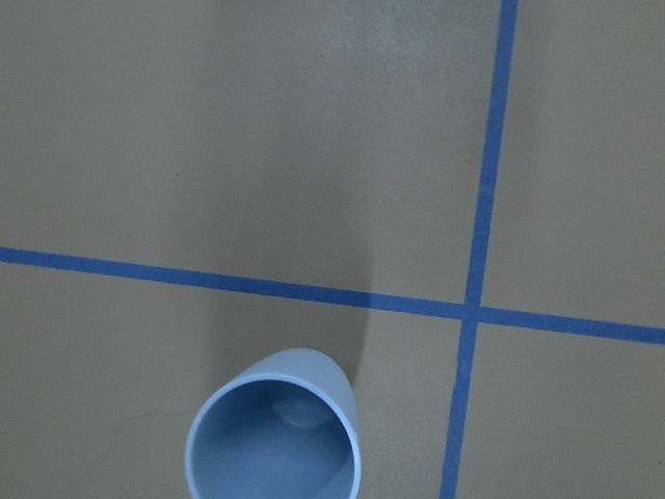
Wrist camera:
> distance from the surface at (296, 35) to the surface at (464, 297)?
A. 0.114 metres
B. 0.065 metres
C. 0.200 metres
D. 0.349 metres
C.
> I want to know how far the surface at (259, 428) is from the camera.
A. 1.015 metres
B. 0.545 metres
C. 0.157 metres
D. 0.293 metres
D.
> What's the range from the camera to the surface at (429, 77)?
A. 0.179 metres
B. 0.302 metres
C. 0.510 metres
B.
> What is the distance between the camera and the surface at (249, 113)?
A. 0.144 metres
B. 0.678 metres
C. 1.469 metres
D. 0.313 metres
D.
